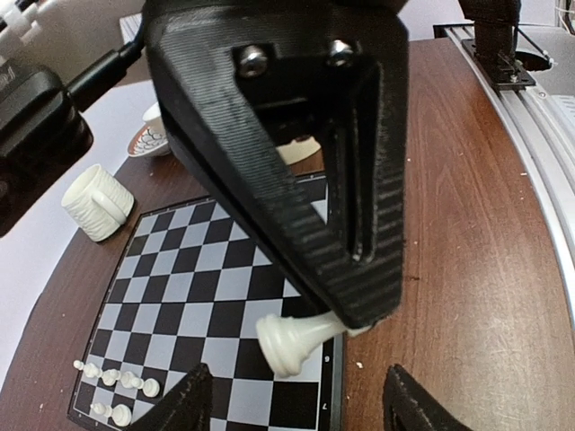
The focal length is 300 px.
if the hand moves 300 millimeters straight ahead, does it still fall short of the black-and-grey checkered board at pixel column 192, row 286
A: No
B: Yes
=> A
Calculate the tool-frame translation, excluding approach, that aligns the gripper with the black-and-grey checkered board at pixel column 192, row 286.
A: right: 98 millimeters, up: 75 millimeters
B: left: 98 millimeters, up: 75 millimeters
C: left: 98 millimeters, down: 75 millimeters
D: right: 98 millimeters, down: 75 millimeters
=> C
